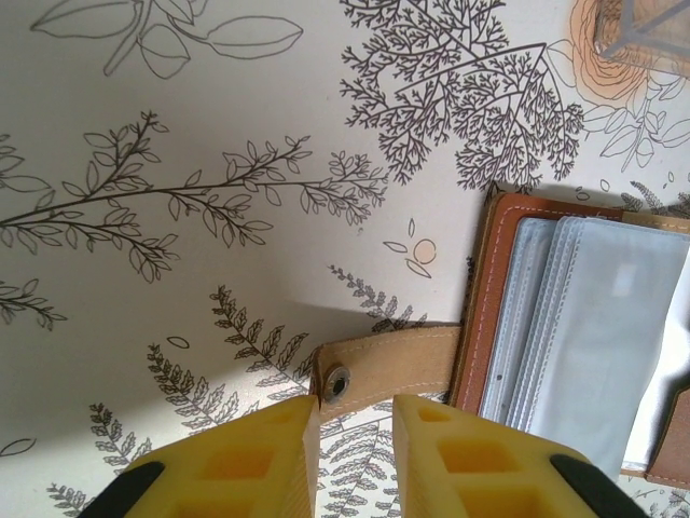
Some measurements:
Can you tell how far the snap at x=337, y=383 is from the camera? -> ~4.5 inches
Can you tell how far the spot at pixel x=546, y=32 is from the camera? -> ~4.6 inches
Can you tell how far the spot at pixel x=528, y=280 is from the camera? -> ~4.9 inches
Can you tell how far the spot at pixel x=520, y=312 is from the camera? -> ~5.0 inches
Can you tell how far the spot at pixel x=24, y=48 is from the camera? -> ~3.0 inches
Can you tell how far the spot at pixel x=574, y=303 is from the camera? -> ~5.1 inches
